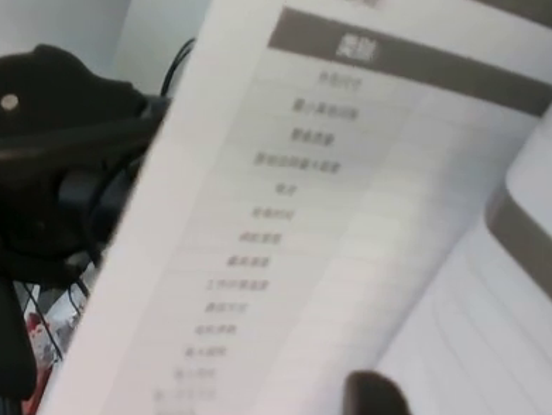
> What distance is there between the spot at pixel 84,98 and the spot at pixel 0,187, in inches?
Around 1.9 inches.
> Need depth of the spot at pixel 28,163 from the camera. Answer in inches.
Around 11.9 inches.
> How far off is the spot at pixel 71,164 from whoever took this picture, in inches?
Around 12.1 inches.
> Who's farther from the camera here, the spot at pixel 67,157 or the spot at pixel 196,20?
The spot at pixel 196,20.
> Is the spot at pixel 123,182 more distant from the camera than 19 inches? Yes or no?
No.
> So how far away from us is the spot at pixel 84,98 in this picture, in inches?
Around 13.0 inches.
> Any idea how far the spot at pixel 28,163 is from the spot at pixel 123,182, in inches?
Around 1.4 inches.
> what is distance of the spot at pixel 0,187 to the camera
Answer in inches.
Around 12.1 inches.
